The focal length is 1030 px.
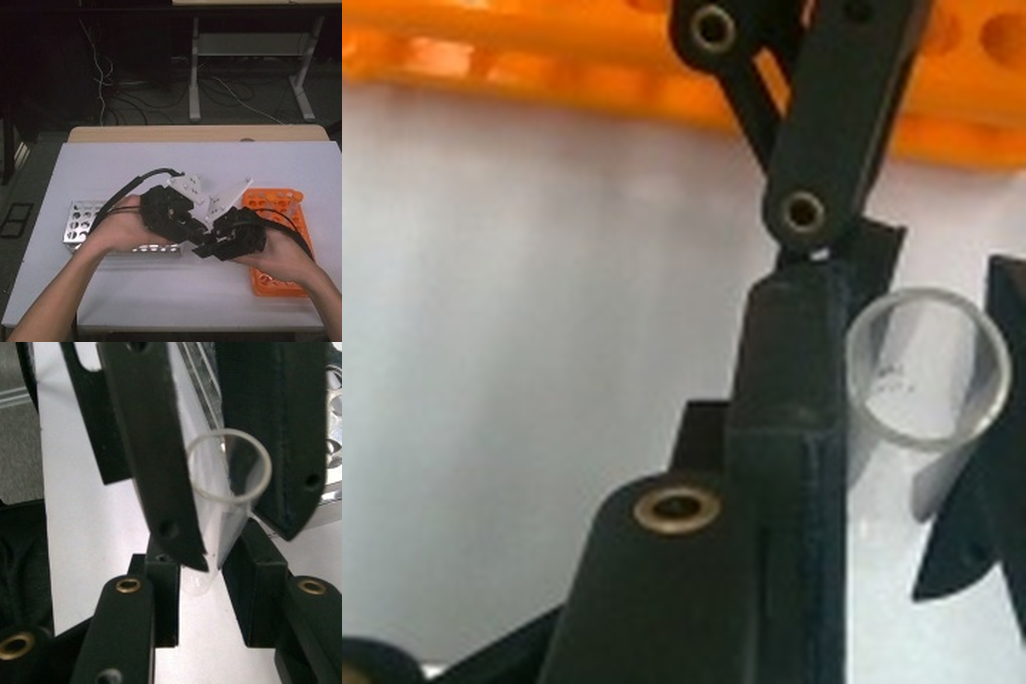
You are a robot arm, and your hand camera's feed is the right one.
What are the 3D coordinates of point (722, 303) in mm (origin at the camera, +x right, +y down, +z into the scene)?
(11, -10, 273)

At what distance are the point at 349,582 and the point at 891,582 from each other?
0.421ft

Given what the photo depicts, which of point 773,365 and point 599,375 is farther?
point 599,375

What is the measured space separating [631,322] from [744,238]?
0.126ft

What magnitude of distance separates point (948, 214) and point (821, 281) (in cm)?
17.9

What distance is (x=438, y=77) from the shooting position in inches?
10.94

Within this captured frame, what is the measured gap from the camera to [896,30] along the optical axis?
0.394 feet

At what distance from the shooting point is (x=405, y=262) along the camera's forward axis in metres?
0.280

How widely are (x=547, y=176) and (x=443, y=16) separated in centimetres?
5.2

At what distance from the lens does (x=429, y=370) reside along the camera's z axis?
27.1cm

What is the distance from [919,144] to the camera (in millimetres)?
264

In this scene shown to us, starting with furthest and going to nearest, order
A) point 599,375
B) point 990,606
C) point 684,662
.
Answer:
point 599,375, point 990,606, point 684,662

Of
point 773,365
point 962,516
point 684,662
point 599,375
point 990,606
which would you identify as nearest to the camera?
point 684,662

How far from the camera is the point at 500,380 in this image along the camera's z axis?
0.270 meters

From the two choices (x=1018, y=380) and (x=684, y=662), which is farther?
(x=1018, y=380)

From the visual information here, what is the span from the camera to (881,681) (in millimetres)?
242

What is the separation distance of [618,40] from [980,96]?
89 millimetres

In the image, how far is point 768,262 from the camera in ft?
0.908

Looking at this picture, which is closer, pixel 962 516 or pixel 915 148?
pixel 962 516

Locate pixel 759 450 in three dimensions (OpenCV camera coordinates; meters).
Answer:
(0.006, 0.008, 0.078)

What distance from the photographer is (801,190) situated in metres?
0.128

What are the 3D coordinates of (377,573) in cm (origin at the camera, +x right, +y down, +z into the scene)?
(-7.1, 5.4, 25.6)
